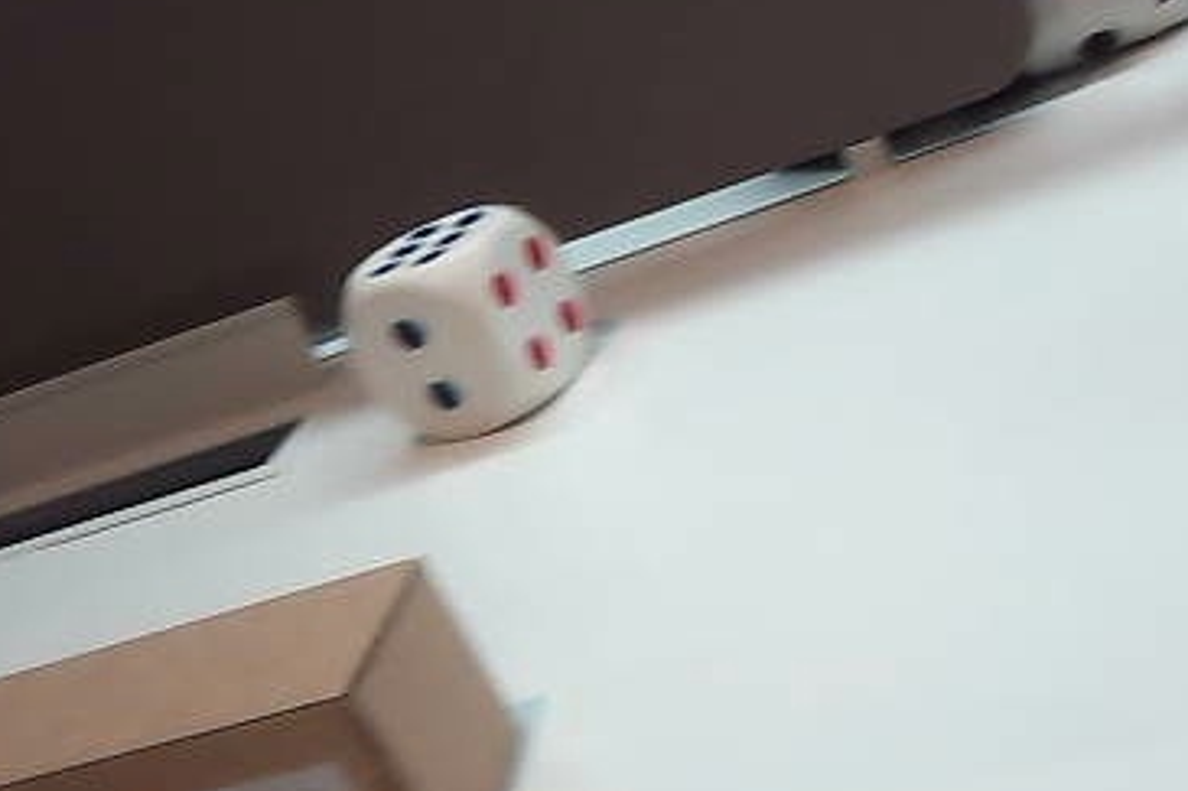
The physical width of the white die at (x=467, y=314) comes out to 4.4 inches.
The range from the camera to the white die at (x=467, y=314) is 24.9 inches.
